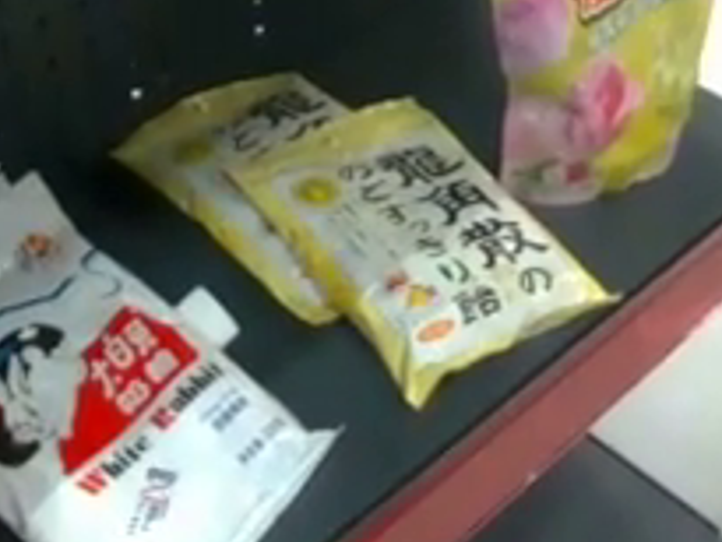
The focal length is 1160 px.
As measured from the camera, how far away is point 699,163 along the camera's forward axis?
0.66 metres

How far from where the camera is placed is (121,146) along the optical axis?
666 millimetres

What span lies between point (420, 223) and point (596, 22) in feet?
0.44

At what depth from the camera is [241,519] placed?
1.587 feet

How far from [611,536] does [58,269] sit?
533 mm

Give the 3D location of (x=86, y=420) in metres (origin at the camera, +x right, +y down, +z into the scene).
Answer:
(-0.117, 0.065, 0.487)

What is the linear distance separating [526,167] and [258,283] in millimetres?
160

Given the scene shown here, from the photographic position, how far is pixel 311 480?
0.51 metres

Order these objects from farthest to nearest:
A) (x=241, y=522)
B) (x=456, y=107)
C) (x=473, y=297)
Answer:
1. (x=456, y=107)
2. (x=473, y=297)
3. (x=241, y=522)

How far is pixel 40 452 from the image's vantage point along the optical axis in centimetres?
47.3

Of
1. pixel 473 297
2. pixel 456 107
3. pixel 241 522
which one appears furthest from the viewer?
pixel 456 107

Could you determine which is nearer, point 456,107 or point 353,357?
point 353,357

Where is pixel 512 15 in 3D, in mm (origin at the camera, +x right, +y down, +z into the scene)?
(74, -124, 572)

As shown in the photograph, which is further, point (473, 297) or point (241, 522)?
point (473, 297)

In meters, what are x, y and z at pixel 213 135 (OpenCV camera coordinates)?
(-0.084, -0.075, 0.655)

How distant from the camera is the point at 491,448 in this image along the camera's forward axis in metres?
0.54

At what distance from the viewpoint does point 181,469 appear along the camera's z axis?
48.3 cm

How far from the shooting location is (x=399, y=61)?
73.5 centimetres

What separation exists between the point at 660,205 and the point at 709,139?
0.07 meters

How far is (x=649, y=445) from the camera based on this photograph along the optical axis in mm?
1062

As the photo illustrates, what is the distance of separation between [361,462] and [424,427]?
0.04 meters

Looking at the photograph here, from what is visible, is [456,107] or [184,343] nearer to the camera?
[184,343]

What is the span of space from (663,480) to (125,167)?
61.0 cm
